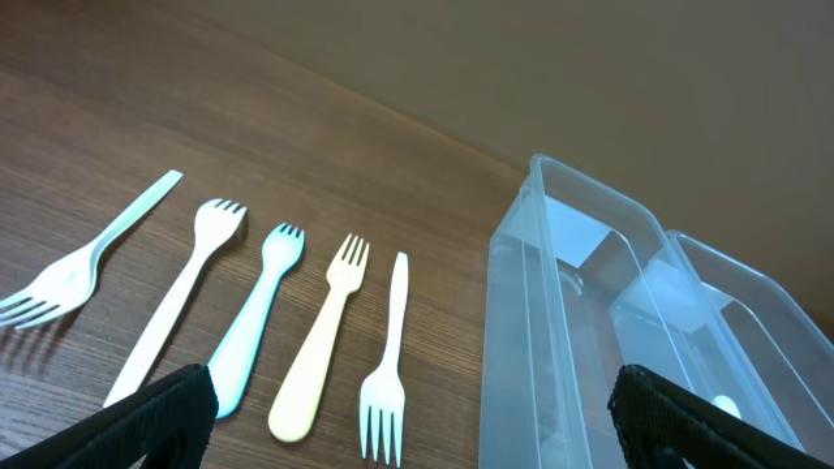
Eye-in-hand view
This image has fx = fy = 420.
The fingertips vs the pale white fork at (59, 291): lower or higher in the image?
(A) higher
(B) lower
B

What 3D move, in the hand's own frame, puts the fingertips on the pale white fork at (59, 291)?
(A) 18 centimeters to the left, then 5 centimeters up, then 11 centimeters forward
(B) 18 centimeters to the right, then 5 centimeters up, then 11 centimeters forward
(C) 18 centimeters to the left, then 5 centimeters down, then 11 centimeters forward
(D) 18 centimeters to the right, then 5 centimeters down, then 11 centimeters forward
C

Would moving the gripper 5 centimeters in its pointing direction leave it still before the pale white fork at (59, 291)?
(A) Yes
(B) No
A

